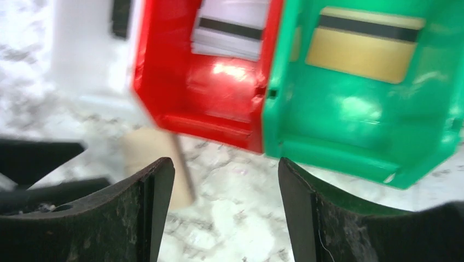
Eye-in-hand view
Question: Which way should a virtual pan shift the view, right or left, so that the gold card at (364, 41) drifts toward the edge?
Answer: left

Question: If the arm reached for the image centre instead of the gold card at (364, 41), which way would it need to shift to reach the gold card at (364, 41), left or right?
Answer: right

